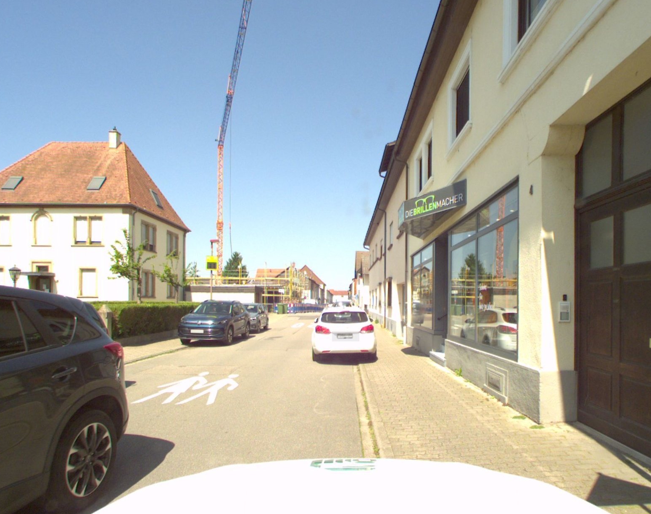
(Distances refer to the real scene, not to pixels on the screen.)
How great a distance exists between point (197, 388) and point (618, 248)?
6834 mm

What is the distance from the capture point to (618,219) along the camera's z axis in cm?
491

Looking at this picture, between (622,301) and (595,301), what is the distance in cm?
45

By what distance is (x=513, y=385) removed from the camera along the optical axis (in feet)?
17.9

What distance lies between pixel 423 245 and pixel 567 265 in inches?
300

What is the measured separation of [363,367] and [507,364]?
4698mm

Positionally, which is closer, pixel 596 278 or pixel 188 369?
pixel 596 278

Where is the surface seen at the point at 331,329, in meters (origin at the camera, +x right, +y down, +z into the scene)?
(0.17, 1.90, 10.48)

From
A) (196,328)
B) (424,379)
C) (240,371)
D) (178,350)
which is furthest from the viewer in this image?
(196,328)

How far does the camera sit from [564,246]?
4.99 m

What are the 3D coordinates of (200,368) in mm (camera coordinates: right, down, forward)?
(-2936, 2639, 9498)

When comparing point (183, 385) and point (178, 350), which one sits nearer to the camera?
point (183, 385)

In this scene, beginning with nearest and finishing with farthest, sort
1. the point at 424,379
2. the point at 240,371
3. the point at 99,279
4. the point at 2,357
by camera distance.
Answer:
1. the point at 2,357
2. the point at 424,379
3. the point at 240,371
4. the point at 99,279

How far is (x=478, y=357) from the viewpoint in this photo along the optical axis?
6915mm

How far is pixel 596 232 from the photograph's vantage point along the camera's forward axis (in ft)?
16.2

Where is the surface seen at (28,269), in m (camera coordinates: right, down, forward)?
(-19.76, 0.95, 27.95)

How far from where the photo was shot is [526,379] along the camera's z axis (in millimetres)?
5064

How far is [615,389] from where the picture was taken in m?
4.03

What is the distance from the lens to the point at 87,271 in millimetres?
27926

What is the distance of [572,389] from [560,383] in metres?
0.14

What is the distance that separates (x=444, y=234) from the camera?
436 inches

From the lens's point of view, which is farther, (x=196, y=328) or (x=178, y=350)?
(x=196, y=328)

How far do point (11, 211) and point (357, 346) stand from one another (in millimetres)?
28761
